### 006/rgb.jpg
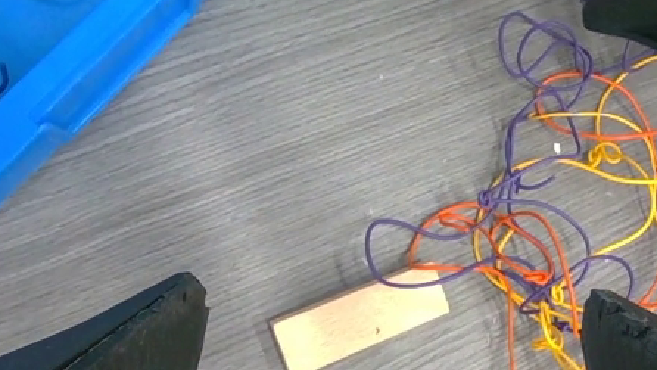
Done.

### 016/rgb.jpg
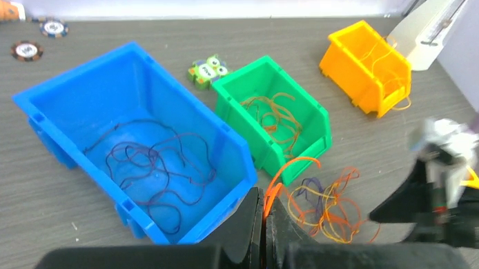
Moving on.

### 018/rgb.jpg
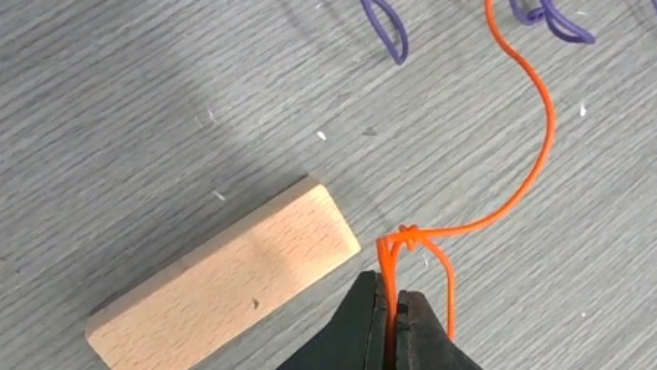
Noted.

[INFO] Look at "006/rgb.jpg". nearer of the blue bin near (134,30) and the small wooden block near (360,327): The blue bin
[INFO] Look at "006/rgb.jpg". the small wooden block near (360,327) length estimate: 73 mm
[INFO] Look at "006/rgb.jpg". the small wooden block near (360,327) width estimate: 26 mm
